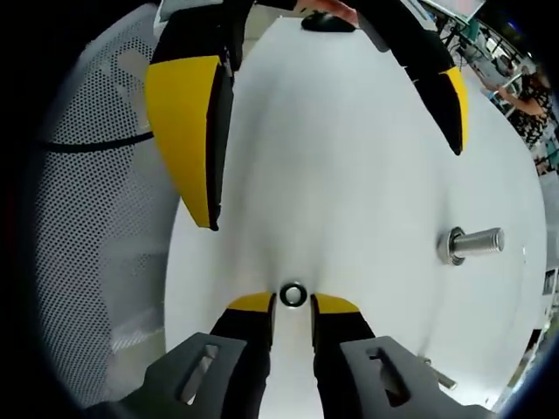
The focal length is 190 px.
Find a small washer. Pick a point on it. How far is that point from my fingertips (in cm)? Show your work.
Where the fingertips would meet: at (291, 298), depth ≈ 12.5 cm
Small washer: at (292, 292), depth ≈ 12.1 cm
Ahead = object depth − fingertip depth = 12.1 − 12.5 = -0.4 cm
Right of the fingertips ≈ 0.0 cm
Down from the fingertips ≈ -0.7 cm
Distance = √(ahead² + right² + down²) = √((-0.4)² + 0.0² + (-0.7)²) = 0.8 cm
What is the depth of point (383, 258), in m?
0.125
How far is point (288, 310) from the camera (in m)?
0.119
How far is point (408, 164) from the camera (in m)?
0.142
